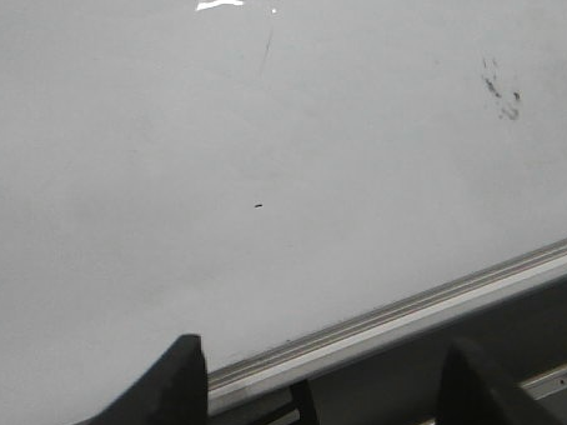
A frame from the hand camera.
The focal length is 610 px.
Input: Report the depth value at the spot at (125, 161). (in inches) Leave out the unit.
Output: 9.3
Input: Find the distance between the spot at (115, 409) and the camera. (in inches) Leave out the unit.
Output: 3.4
Input: What's the range from the camera to the spot at (51, 163)? (in inches) Leave out the unit.
Output: 9.1
Input: From the camera's point of view, is the spot at (20, 375) or the spot at (16, 95) farther away?
Output: spot at (20, 375)
